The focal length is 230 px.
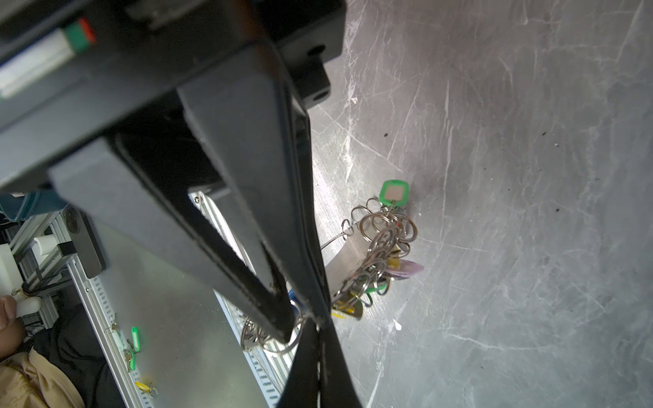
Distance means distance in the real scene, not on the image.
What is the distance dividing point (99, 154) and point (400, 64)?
10.00 inches

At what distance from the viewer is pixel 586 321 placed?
8.03 inches

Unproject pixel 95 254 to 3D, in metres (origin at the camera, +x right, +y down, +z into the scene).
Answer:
(-0.478, 0.116, 0.491)

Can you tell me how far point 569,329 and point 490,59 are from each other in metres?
0.241

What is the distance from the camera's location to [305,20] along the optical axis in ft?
0.200

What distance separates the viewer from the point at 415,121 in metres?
0.234

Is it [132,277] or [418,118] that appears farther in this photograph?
[132,277]

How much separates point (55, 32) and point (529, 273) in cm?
31.7

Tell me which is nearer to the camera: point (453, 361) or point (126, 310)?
point (453, 361)

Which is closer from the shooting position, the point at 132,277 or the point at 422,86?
the point at 422,86

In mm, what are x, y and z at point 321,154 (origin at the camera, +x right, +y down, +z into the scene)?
(3, -49, 277)

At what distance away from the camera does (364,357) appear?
29.2 cm

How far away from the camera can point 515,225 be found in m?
0.214

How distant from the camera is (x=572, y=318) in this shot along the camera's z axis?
0.207 m

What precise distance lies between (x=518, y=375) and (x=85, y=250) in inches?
30.08

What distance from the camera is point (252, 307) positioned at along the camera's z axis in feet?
0.230

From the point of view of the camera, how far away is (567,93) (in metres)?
0.189

